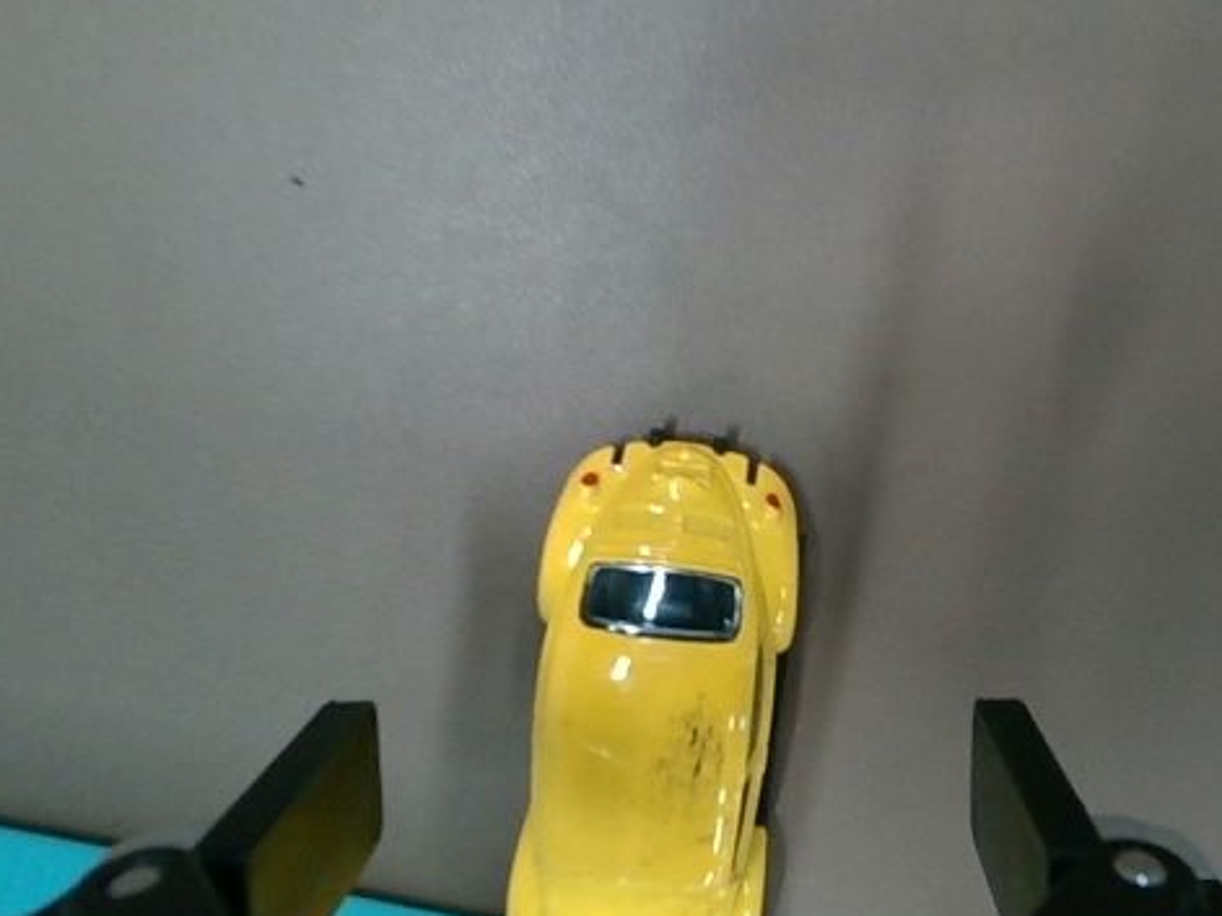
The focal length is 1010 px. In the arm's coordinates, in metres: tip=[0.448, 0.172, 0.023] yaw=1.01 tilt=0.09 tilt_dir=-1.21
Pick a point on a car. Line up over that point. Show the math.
Car: pixel (657, 717)
Spot straight below the gripper: (679, 718)
Gap right in the picture ≈ -0.003 m
Gap up in the picture ≈ 0.001 m
Picture right, in the arm's axes = (cos(yaw), sin(yaw)) = (cos(1.01), sin(1.01)) = (0.532, 0.847)
Picture up, in the arm's axes = (-sin(yaw), cos(yaw)) = (-0.847, 0.532)
Move = gap right · picture right + gap up · picture up = -0.003 · (0.532, 0.847) + 0.001 · (-0.847, 0.532) = (-0.002, -0.002) m
New position = tip + move = (0.448, 0.172) + (-0.002, -0.002) = (0.446, 0.170) m
Distance to move = √((-0.002)² + (-0.002)²) = 0.003 m
Already lined up (within 0.02 m)? 0.003 < 0.02, so yes
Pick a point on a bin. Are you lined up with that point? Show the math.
Bin: pixel (11, 878)
Spot straight below the gripper: (679, 718)
Gap right in the picture ≈ -0.132 m
Gap up in the picture ≈ -0.044 m
Picture right, in the arm's axes = (cos(yaw), sin(yaw)) = (cos(1.01), sin(1.01)) = (0.532, 0.847)
Picture up, in the arm's axes = (-sin(yaw), cos(yaw)) = (-0.847, 0.532)
Move = gap right · picture right + gap up · picture up = -0.132 · (0.532, 0.847) + (-0.044) · (-0.847, 0.532) = (-0.033, -0.135) m
New position = tip + move = (0.448, 0.172) + (-0.033, -0.135) = (0.415, 0.037) m
Distance to move = √((-0.033)² + (-0.135)²) = 0.139 m
Lined up (within 0.02 m)? 0.139 ≥ 0.02, so no
